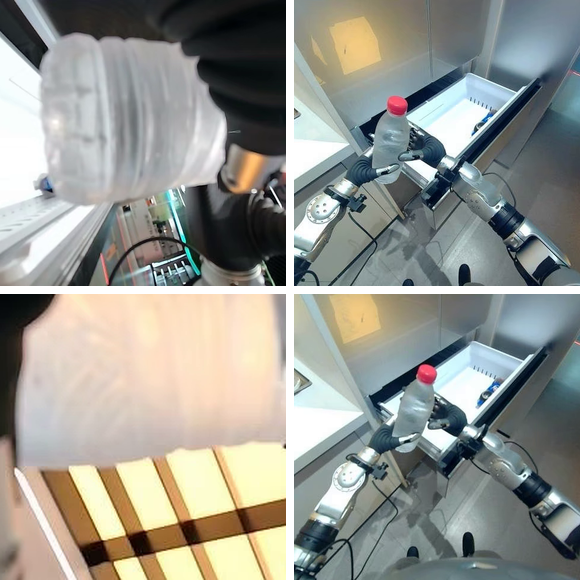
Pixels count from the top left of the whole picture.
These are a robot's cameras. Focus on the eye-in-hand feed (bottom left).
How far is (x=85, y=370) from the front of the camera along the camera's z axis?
12.8 cm

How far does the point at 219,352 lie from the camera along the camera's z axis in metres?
0.130

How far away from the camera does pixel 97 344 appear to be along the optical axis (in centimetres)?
12.6

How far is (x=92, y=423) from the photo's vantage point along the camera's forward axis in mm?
134

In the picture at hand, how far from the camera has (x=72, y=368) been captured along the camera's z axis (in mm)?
127

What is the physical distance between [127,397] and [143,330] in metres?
0.022

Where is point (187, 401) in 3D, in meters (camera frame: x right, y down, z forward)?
(0.014, -0.011, 0.135)

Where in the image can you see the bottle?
(240, 343)

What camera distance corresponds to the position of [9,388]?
6.5cm

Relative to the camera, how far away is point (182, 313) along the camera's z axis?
0.416 feet

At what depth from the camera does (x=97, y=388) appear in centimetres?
13.0

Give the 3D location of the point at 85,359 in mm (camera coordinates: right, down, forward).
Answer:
(-18, -24, 127)
